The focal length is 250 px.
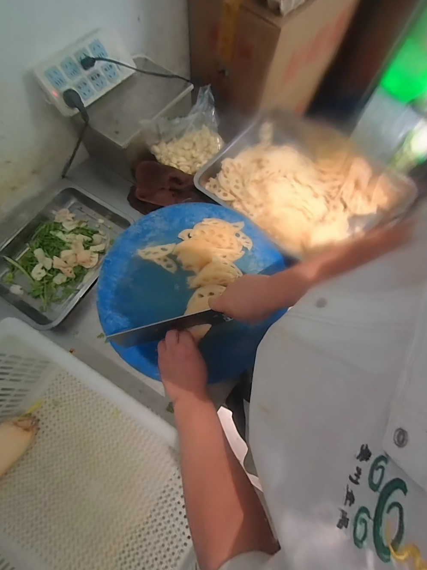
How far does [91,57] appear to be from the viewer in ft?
1.87

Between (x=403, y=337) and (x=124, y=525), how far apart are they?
2.001 ft

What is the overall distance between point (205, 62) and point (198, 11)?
0.12 m

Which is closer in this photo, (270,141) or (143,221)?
(143,221)

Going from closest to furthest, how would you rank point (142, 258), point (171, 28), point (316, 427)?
point (316, 427) < point (142, 258) < point (171, 28)

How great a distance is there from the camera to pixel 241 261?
57.1 cm

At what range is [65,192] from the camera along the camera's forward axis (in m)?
0.68

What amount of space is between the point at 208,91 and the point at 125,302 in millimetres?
562

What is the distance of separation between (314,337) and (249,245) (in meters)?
0.35

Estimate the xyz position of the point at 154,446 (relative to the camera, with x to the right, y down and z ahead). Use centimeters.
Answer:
(-12.4, 34.0, 52.6)

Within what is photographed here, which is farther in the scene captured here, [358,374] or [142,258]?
[142,258]

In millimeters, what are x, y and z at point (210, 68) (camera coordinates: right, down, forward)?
(-9, -731, 844)

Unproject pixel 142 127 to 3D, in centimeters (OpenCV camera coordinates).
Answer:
(-17.8, -39.1, 62.0)

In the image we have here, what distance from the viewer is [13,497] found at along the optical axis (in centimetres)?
49.0

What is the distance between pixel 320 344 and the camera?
26.1 cm

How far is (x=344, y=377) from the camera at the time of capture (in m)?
0.22

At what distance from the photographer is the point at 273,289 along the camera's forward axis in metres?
0.40

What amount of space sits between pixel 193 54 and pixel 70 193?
2.095 ft

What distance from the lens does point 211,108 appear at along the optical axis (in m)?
0.64

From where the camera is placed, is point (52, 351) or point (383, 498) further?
point (52, 351)

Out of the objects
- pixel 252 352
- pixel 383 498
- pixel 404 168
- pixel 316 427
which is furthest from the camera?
pixel 404 168

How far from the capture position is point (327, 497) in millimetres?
172

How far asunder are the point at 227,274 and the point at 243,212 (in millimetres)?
224
